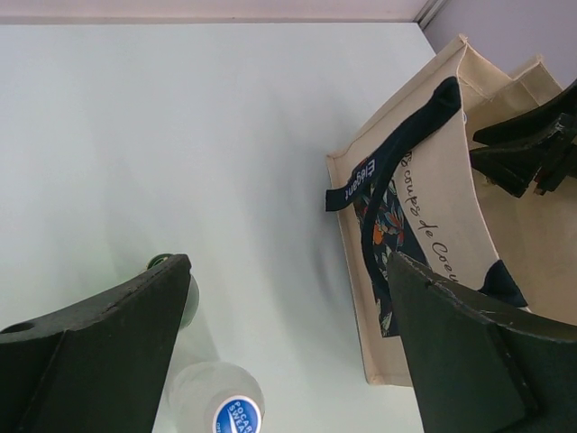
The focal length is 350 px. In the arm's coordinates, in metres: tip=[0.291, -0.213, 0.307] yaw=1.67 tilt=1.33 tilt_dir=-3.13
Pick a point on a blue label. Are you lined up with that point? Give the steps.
Blue label: at (237, 415)
Where the gripper would land if lowered vertically: (203, 338)
Error right in the image ≈ 0.003 m
Error up in the image ≈ -0.066 m
Image right, in the arm's axes = (cos(yaw), sin(yaw)) = (cos(1.67), sin(1.67)) = (-0.099, 0.995)
Image up, in the arm's axes = (-sin(yaw), cos(yaw)) = (-0.995, -0.099)
Move = error right * image right + error up * image up = 0.003 * (-0.099, 0.995) + (-0.066) * (-0.995, -0.099) = (0.065, 0.010) m
Target = tip + move = (0.291, -0.213) + (0.065, 0.010) = (0.356, -0.203) m
Distance to move = sqrt(0.065^2 + 0.010^2) = 0.066 m
Lined up (within 0.02 m)? 0.066 >= 0.02, so no
